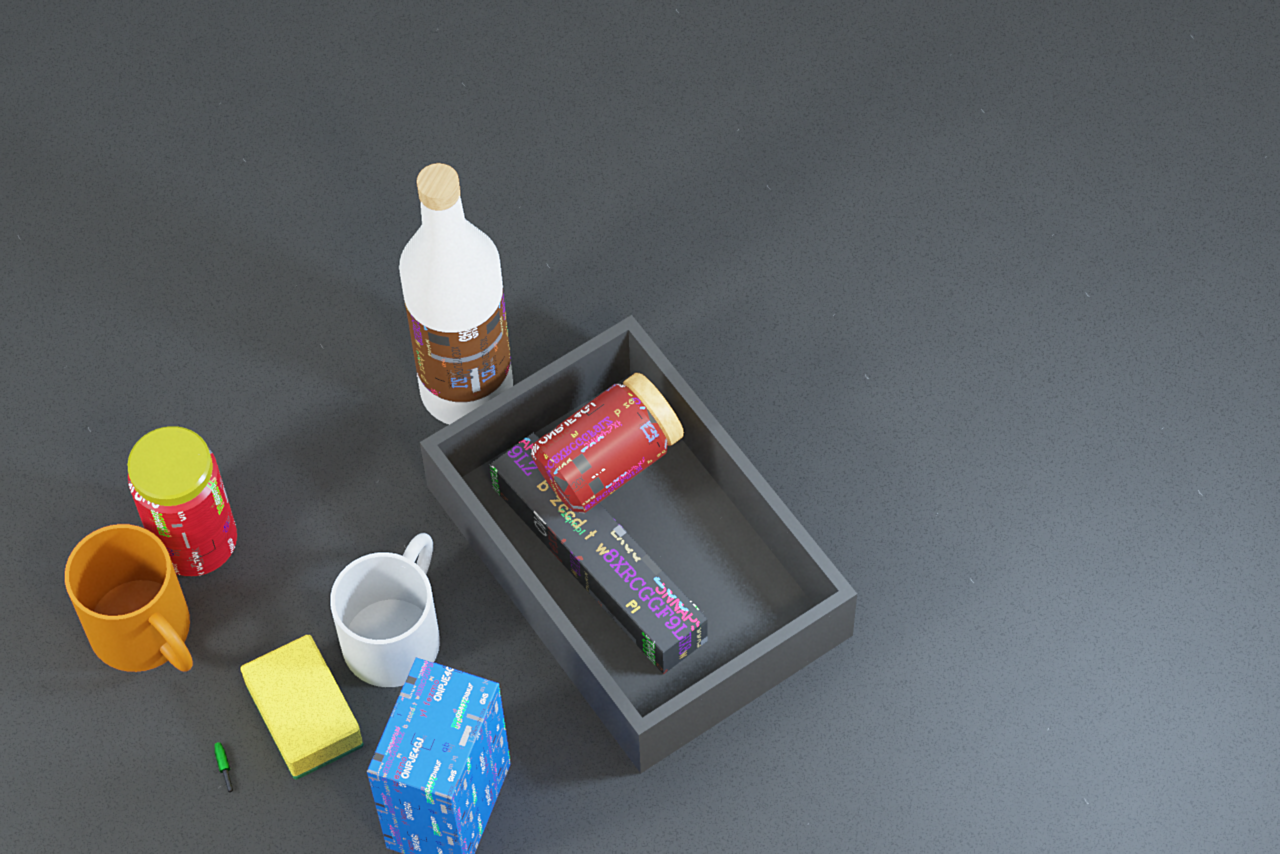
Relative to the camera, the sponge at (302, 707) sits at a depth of 2.25 m.
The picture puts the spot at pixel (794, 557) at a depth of 2.29 m.
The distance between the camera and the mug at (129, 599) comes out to 2.33 m.
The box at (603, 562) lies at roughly 2.29 m from the camera.
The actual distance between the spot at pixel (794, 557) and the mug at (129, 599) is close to 0.52 m.
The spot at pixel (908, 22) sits 2.59 m from the camera.
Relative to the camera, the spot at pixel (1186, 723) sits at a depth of 2.26 m.
